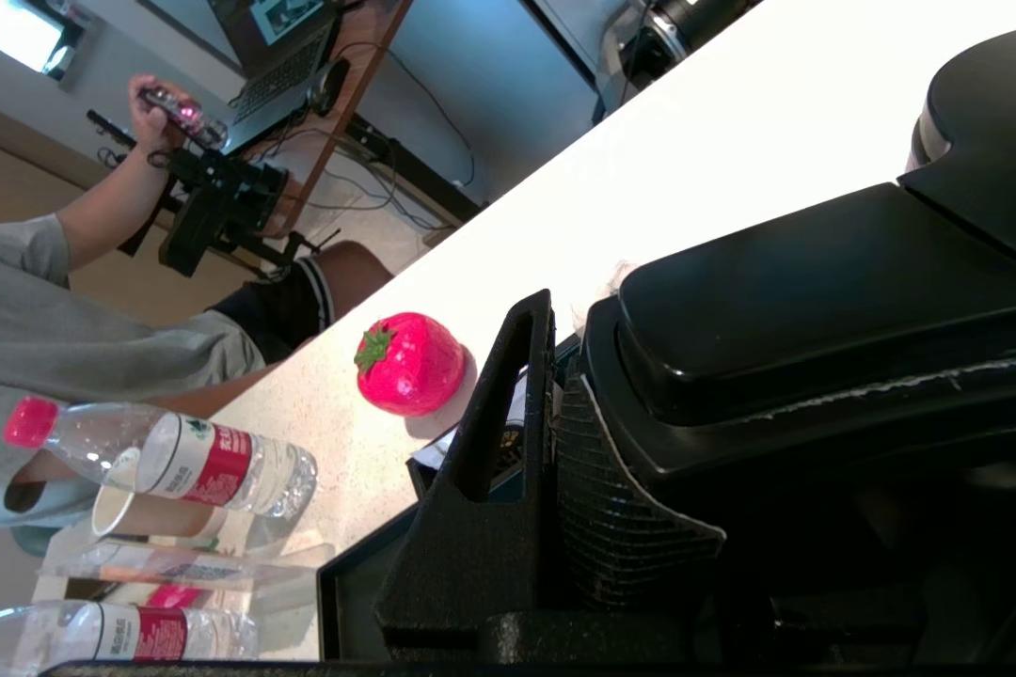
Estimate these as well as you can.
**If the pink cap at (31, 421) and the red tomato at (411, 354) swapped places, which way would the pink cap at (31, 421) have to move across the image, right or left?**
right

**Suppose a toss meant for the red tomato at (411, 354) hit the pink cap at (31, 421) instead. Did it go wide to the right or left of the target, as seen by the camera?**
left

